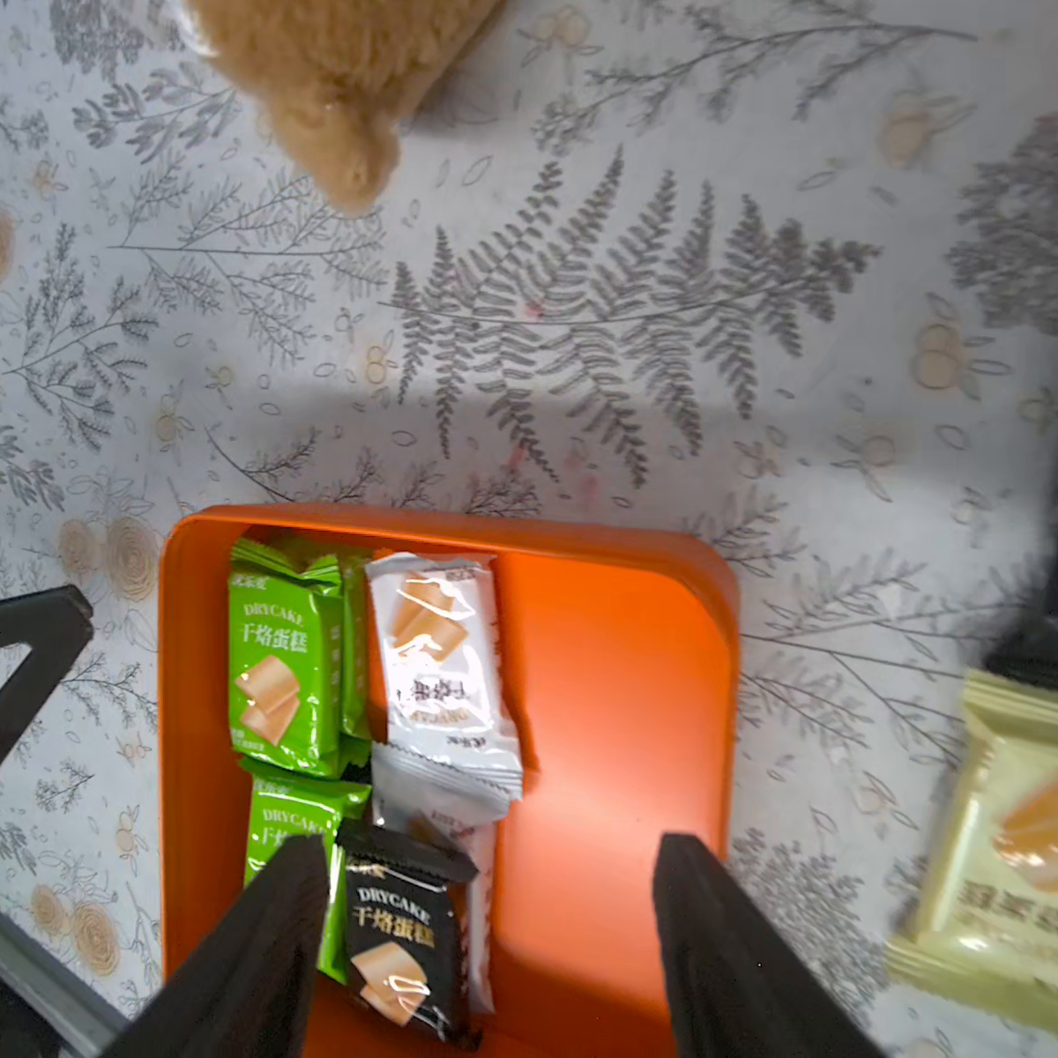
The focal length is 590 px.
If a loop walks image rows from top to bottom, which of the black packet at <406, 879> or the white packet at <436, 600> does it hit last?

the black packet

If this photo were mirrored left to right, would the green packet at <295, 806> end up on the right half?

yes

